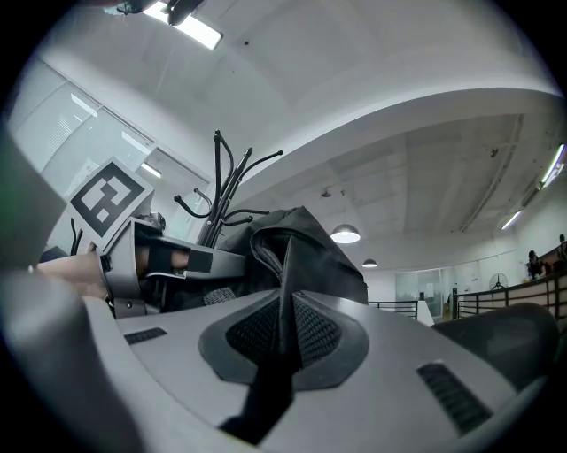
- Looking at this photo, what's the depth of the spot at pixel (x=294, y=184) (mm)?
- 2906 mm
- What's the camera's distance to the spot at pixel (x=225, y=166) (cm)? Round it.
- 184 cm
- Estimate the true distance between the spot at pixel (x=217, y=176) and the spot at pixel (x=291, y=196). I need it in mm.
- 2981 mm
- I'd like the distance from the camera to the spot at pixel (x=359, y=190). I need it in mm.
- 2803 mm
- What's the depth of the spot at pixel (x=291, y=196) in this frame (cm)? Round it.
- 325 cm
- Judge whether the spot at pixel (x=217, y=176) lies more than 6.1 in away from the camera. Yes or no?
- Yes
